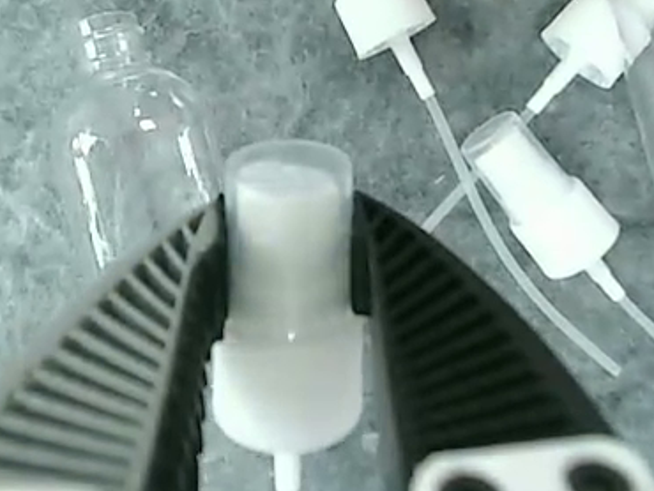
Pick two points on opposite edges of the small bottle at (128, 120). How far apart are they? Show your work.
Physical span: about 4.2 cm
Edges: (58, 164), (187, 84)
Span in the image = sqrt((187 - 58)^2 + (164 - 84)^2) = 152 px
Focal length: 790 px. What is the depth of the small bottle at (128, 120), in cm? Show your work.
Depth = focal length * physical span / span in the image = 790 * 4.2 / 152 = 21.8 cm
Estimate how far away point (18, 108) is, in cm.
22.4
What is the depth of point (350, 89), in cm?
21.8
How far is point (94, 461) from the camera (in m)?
0.08
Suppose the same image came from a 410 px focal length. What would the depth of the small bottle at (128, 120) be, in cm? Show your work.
Depth = focal length * physical span / span in the image = 410 * 4.2 / 152 = 11.3 cm
